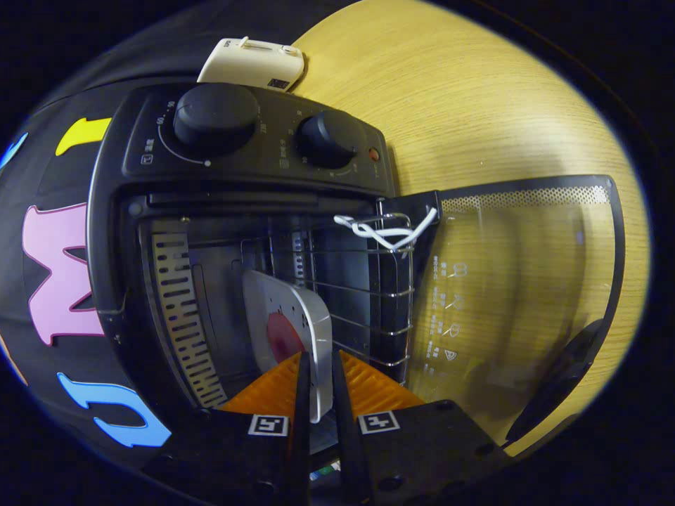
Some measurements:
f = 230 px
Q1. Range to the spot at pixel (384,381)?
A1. 9.1 centimetres

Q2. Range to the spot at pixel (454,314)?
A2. 14.1 centimetres

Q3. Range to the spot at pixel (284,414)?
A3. 6.1 centimetres

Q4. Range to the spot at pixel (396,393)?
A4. 7.7 centimetres

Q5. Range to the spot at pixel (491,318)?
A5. 12.1 centimetres

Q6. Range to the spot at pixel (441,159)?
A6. 14.5 centimetres

